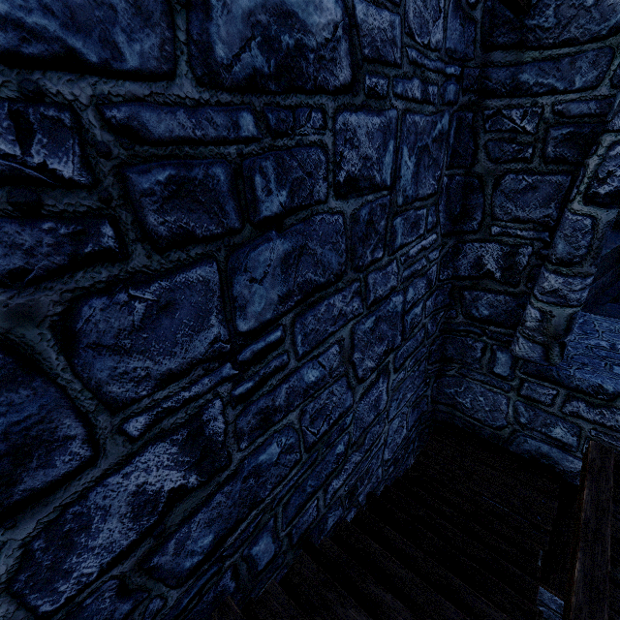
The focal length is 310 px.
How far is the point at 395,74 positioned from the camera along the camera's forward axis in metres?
2.42

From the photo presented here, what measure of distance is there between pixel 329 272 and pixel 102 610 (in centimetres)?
241

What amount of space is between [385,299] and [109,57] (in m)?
2.78

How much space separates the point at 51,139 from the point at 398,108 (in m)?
2.47

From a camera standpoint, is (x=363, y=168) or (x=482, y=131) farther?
(x=482, y=131)

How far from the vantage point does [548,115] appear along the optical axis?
3.31m

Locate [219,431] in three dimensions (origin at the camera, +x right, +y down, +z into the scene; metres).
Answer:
(-0.58, 0.77, 1.97)

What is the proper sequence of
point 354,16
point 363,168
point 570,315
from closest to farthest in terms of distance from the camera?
point 354,16 < point 363,168 < point 570,315

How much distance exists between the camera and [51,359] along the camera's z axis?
121 centimetres

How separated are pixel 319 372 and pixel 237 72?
211cm

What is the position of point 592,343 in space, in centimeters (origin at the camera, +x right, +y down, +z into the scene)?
(426, 50, 468)

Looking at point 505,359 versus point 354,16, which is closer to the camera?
point 354,16

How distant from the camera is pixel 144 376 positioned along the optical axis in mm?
1507

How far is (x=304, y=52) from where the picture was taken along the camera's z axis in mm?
1728

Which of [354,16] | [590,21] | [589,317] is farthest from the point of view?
[589,317]

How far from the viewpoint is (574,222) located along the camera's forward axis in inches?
131

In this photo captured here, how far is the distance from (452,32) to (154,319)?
12.1 ft

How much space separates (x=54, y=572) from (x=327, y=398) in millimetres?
2040

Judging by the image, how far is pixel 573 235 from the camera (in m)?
3.36

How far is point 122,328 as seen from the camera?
4.50 ft

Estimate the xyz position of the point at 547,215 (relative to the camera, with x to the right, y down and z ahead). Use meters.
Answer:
(2.80, -1.11, 3.65)

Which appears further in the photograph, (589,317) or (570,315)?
(589,317)

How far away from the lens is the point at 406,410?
193 inches
